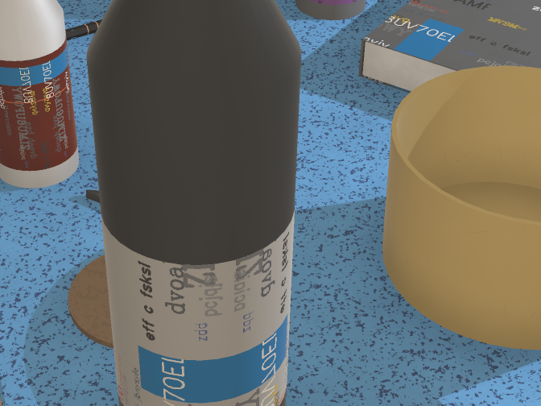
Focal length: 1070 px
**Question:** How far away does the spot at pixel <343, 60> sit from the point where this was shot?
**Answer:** 35.5 inches

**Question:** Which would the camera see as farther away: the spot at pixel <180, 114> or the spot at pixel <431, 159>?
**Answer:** the spot at pixel <431, 159>

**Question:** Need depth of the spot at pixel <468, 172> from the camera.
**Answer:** 29.7 inches

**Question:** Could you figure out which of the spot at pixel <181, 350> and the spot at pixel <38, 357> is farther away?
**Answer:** the spot at pixel <38, 357>

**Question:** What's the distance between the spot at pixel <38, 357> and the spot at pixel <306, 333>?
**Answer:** 6.2 inches

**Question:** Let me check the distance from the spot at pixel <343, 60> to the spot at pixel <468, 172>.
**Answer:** 7.6 inches

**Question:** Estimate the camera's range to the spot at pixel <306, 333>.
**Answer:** 25.3 inches

